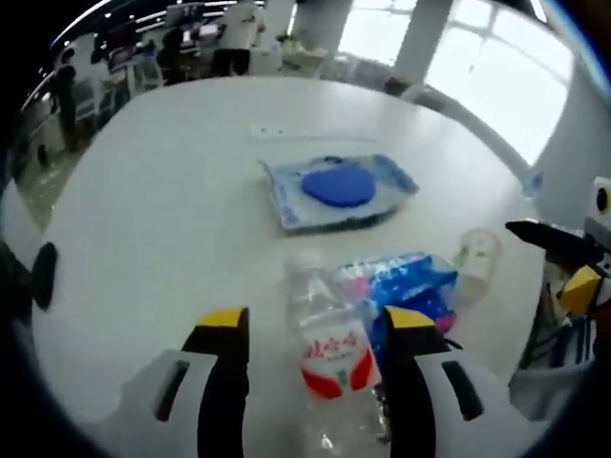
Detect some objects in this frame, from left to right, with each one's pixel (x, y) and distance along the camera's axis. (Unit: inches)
chair: [263, 62], 79.8 in
chair: [300, 64], 88.9 in
blue wet wipes pack: [302, 197], 9.6 in
chair: [334, 66], 82.6 in
chair: [368, 74], 71.3 in
blue plastic snack bag: [423, 282], 6.9 in

